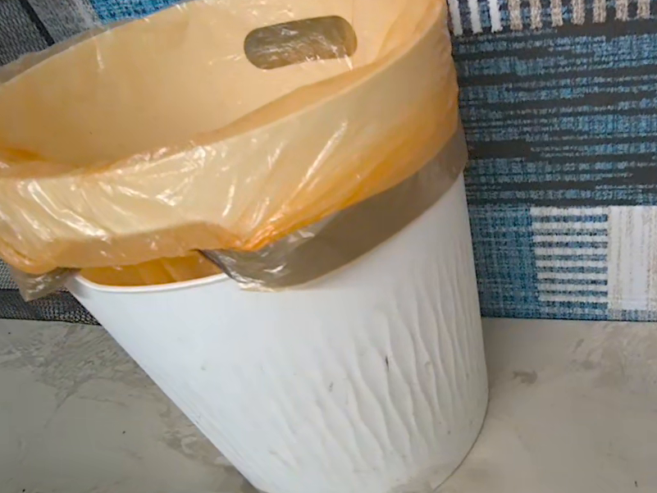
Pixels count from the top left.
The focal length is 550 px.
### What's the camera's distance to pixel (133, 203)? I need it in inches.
~9.3in

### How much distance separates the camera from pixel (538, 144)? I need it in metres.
~0.440m

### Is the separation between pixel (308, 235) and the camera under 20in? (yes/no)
Yes

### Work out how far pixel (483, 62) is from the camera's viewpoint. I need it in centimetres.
~42.6cm

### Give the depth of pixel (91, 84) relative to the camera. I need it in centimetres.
~42.9cm

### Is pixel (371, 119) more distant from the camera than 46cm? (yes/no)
No

